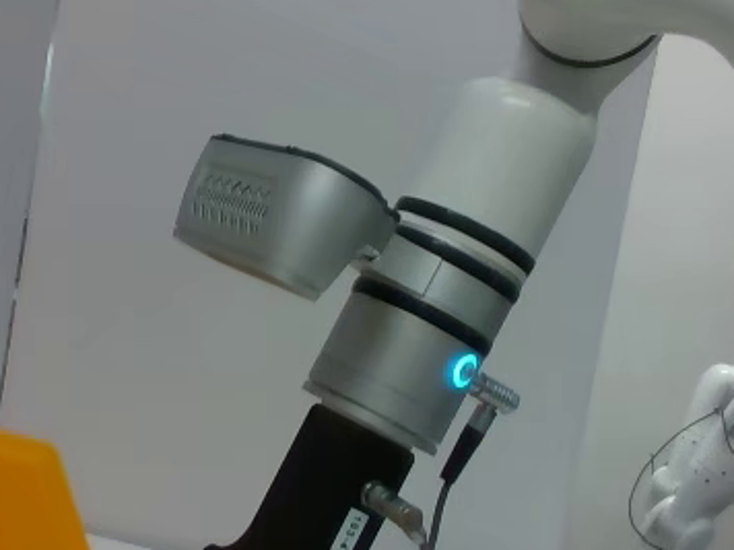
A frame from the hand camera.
camera-nearest of the spot at pixel [316, 104] and the spot at pixel [634, 402]: The spot at pixel [316, 104].
camera-nearest of the spot at pixel [95, 52] and the spot at pixel [658, 340]: The spot at pixel [95, 52].
camera-nearest of the spot at pixel [219, 310] and the spot at pixel [304, 474]: The spot at pixel [304, 474].
distance camera to the spot at pixel [219, 97]: 84.9 centimeters.
straight-line distance the spot at pixel [316, 104] to the spot at pixel [219, 97]: 6.7 centimeters.
